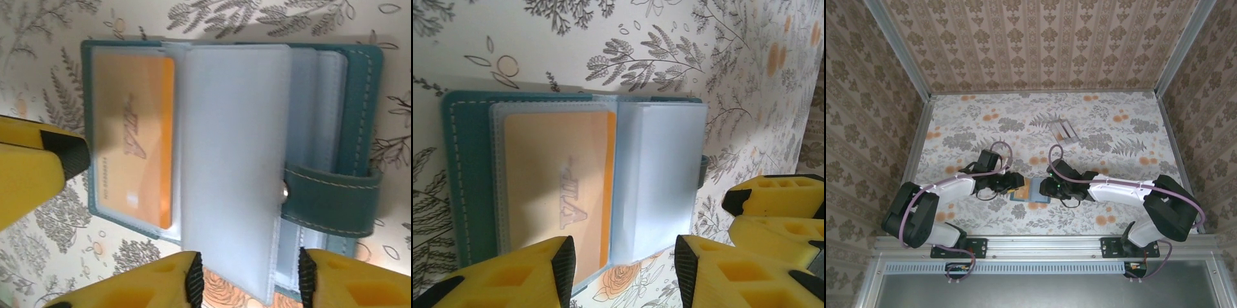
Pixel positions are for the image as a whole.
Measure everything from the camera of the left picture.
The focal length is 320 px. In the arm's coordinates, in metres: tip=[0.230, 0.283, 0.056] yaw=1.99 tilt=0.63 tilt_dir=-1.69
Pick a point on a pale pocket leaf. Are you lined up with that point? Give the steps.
Pale pocket leaf: pixel (232, 151)
Spot straight below the gripper: (285, 235)
Offset right in the image: about -0.022 m
Offset up in the image: about 0.029 m
Image right, in the arm's axes = (cos(yaw), sin(yaw)) = (cos(1.99), sin(1.99)) = (-0.407, 0.913)
Image up, in the arm's axes = (-sin(yaw), cos(yaw)) = (-0.913, -0.407)
Move = offset right * image right + offset up * image up = -0.022 * (-0.407, 0.913) + 0.029 * (-0.913, -0.407) = (-0.018, -0.032) m
Goal = tip + move = (0.230, 0.283) + (-0.018, -0.032) = (0.212, 0.251) m
Length of the move = sqrt((-0.018)^2 + (-0.032)^2) = 0.037 m
Lined up (within 0.02 m)? 0.037 >= 0.02, so no
